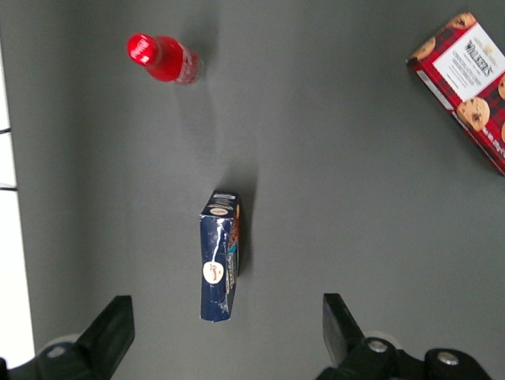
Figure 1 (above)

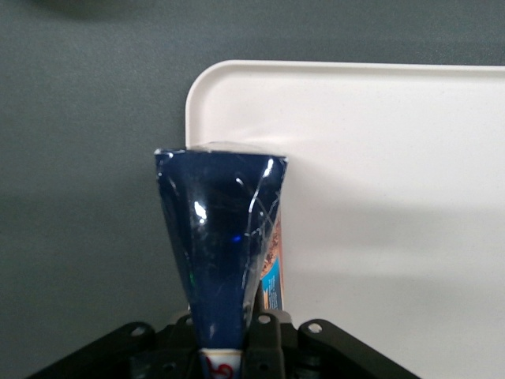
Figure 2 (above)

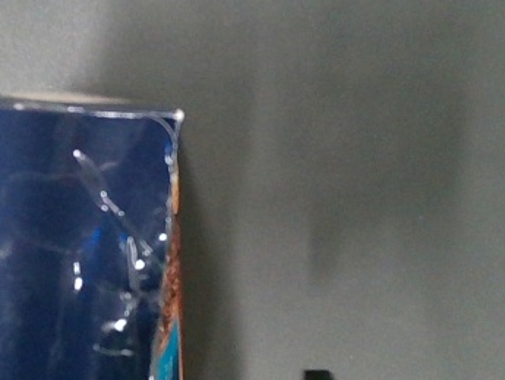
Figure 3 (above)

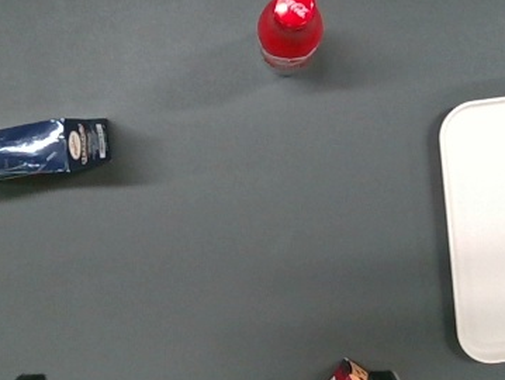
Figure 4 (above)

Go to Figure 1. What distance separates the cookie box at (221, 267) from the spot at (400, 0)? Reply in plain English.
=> Straight line: 415 millimetres.
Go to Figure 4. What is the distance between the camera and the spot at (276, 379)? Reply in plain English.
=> Its depth is about 566 millimetres.
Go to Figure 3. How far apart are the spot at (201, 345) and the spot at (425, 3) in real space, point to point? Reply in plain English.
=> Somewhere around 141 millimetres.
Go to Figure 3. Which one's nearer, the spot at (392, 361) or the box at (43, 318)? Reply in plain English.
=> The box at (43, 318) is closest.
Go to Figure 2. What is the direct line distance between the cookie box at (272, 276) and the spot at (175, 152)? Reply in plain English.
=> About 106 millimetres, straight-line.
